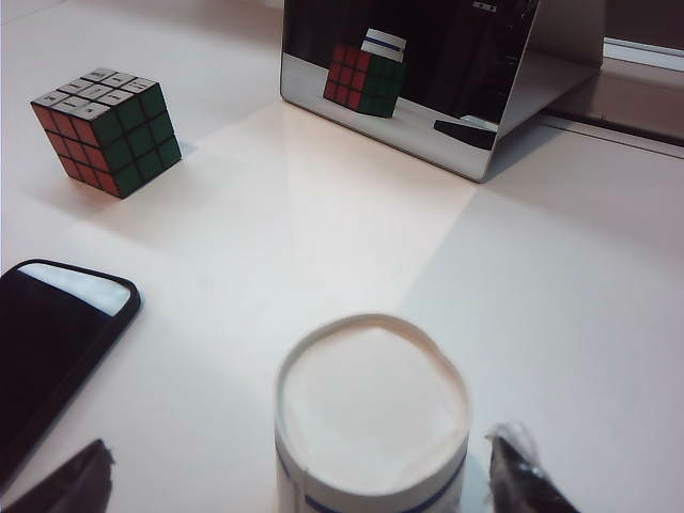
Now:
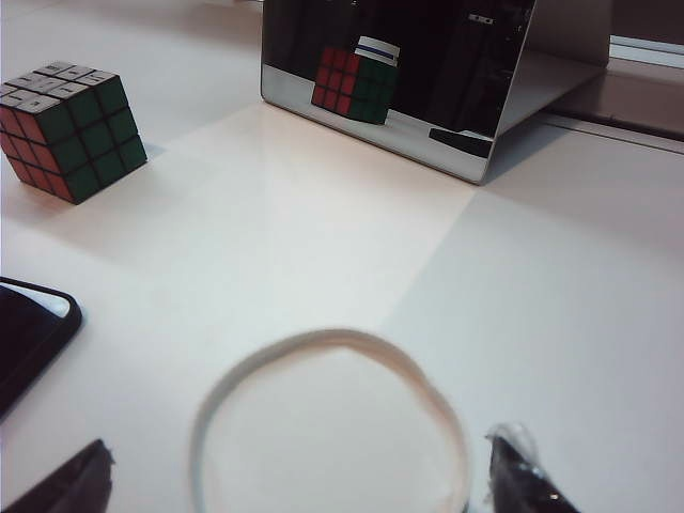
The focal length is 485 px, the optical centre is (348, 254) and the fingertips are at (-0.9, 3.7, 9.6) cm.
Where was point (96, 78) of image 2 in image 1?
[139, 86]
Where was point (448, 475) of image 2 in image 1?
[453, 415]
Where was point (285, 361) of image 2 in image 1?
[335, 338]
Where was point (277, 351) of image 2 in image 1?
[327, 330]
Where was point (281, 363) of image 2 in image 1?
[332, 340]
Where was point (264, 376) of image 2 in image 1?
[320, 351]
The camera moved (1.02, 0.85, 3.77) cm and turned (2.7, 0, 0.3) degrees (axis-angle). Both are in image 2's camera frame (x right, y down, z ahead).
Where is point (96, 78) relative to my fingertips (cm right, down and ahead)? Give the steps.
Match in image 1: (139, 86)
Lens distortion: small
Corrected for the turn = (139, 86) rotated by (-2.7, 0, -0.3) degrees = (141, 112)
Disparity in x = 141 − 96 = 45 px
Pixels from centre = 141 − 348 = -207 px
Depth = (focal length × move right − pixels from centre × move ahead) ÷ disparity = (485 × 1.02 − (-207) × 3.77) ÷ 45 = (494.7 − (-780.39)) ÷ 45 = 1275.09 ÷ 45 = 28.3 cm
Right of the camera ≈ -14.5 cm
Down from the camera ≈ -10.3 cm
Offset = (right, down, depth) − fingertips = (-14.5, -10.3, 28.3) − (-0.9, 3.7, 9.6) = (-13.6, -14.0, 18.7) cm
Between the fingers? no
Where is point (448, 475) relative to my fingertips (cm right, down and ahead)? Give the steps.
Match in image 1: (453, 415)
Lens distortion: small
Corrected for the turn = (453, 415) rotated by (-2.7, 0, -0.3) degrees = (456, 440)
Disparity in y = 440 − 475 = -35 px
Pixels from centre = 440 − 254 = 186 px
Depth = (focal length × move down − pixels from centre × move ahead) ÷ disparity = (485 × 0.85 − 186 × 3.77) ÷ (-35) = (412.25 − 701.22) ÷ (-35) = -288.97 ÷ (-35) = 8.3 cm
Right of the camera = (x − centre x) × depth ÷ focal length = (448 − 348) × 8.3 ÷ 485 = 1.7 cm
Down from the camera = (y − centre y) × depth ÷ focal length = (475 − 254) × 8.3 ÷ 485 = 3.8 cm
Offset = (right, down, depth) − fingertips = (1.7, 3.8, 8.3) − (-0.9, 3.7, 9.6) = (2.6, 0.1, -1.3) cm
Between the fingers? maybe
